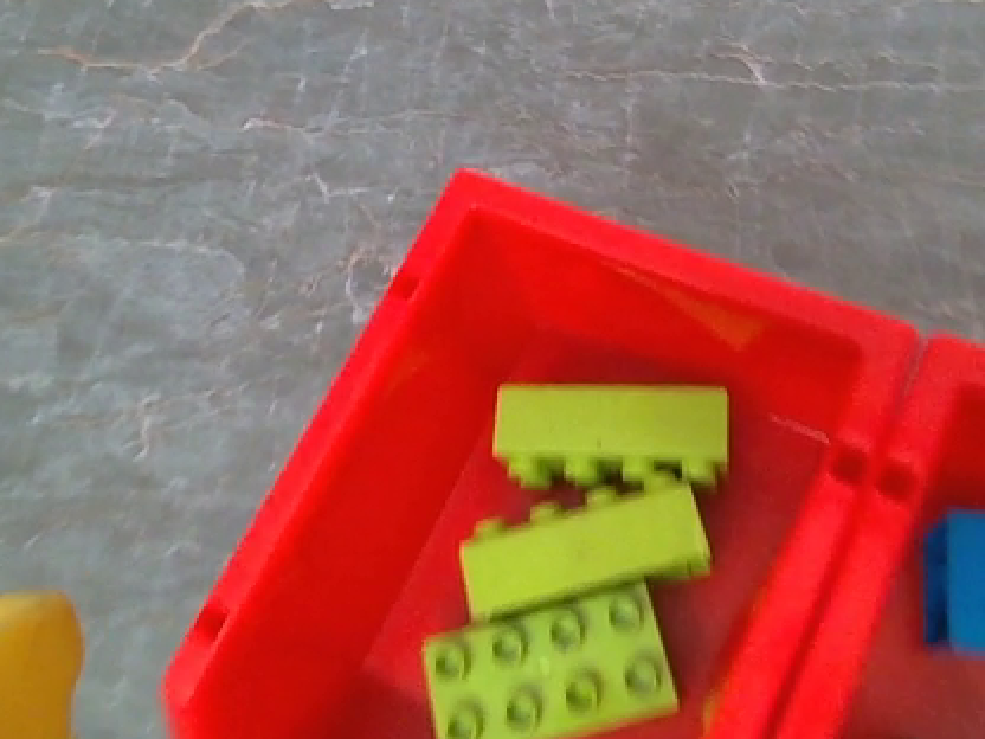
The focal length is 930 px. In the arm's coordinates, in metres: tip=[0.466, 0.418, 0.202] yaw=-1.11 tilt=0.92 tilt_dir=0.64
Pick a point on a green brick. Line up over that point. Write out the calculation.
Green brick: at (631, 536)
Spot straight below the gripper: (694, 697)
Offset right in the image ≈ -0.012 m
Offset up in the image ≈ 0.037 m
Image right, in the arm's axes = (cos(yaw), sin(yaw)) = (cos(-1.11), sin(-1.11)) = (0.445, -0.896)
Image up, in the arm's axes = (-sin(yaw), cos(yaw)) = (0.896, 0.445)
Move = offset right * image right + offset up * image up = -0.012 * (0.445, -0.896) + 0.037 * (0.896, 0.445) = (0.028, 0.027) m
Goal = tip + move = (0.466, 0.418) + (0.028, 0.027) = (0.494, 0.445) m
Length of the move = sqrt(0.028^2 + 0.027^2) = 0.039 m
Lined up before moving (within 0.02 m)? 0.039 >= 0.02, so no
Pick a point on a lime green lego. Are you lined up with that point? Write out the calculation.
Lime green lego: at (569, 669)
Spot straight below the gripper: (694, 697)
Offset right in the image ≈ -0.030 m
Offset up in the image ≈ 0.006 m
Image right, in the arm's axes = (cos(yaw), sin(yaw)) = (cos(-1.11), sin(-1.11)) = (0.445, -0.896)
Image up, in the arm's axes = (-sin(yaw), cos(yaw)) = (0.896, 0.445)
Move = offset right * image right + offset up * image up = -0.030 * (0.445, -0.896) + 0.006 * (0.896, 0.445) = (-0.008, 0.030) m
Goal = tip + move = (0.466, 0.418) + (-0.008, 0.030) = (0.458, 0.448) m
Length of the move = sqrt((-0.008)^2 + 0.030^2) = 0.031 m
Lined up (within 0.02 m)? 0.031 >= 0.02, so no
